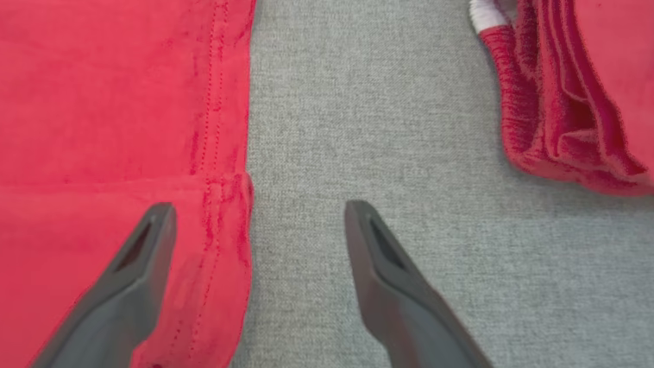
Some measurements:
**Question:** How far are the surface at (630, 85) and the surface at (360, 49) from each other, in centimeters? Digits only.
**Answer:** 9.6

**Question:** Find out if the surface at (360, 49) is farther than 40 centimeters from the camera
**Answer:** nope

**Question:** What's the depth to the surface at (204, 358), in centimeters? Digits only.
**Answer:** 12.4

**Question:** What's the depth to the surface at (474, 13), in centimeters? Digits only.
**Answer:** 20.9

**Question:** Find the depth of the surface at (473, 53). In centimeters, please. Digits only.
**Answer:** 20.6

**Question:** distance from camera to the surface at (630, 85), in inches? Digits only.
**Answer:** 5.9

